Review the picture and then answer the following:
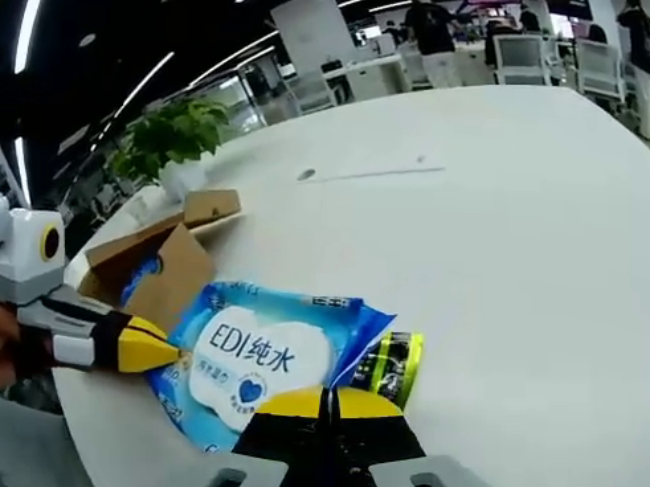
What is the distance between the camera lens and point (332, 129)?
733mm

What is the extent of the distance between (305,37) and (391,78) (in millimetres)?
2943

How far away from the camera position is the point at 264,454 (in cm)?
5.8

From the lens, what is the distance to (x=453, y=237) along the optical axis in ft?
0.851

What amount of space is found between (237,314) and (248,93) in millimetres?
6223

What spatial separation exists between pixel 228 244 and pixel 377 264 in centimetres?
25.3

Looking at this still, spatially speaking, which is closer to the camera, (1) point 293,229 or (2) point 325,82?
(1) point 293,229

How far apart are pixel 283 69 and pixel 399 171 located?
579.1 centimetres

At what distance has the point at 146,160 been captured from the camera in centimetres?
59.0

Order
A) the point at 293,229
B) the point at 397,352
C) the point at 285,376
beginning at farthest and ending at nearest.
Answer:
the point at 293,229
the point at 397,352
the point at 285,376

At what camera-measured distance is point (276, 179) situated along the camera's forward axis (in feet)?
1.861

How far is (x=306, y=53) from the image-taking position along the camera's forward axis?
4.571 metres

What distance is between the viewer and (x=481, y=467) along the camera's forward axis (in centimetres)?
10.4

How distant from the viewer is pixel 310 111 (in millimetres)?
3138

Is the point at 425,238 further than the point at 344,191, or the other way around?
the point at 344,191

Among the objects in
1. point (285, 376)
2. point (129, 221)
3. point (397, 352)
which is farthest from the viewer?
point (129, 221)

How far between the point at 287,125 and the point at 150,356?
1.038m

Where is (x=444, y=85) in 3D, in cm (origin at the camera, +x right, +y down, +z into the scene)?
(113.3, -153.2, 220.7)

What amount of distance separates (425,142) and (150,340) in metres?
0.492

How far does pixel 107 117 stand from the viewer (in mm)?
4331

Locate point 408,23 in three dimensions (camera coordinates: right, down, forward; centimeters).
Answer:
(77.9, -210.5, 196.4)

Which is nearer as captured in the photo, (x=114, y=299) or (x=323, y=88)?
(x=114, y=299)

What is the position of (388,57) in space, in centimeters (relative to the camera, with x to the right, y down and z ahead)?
(74.4, -221.9, 273.7)
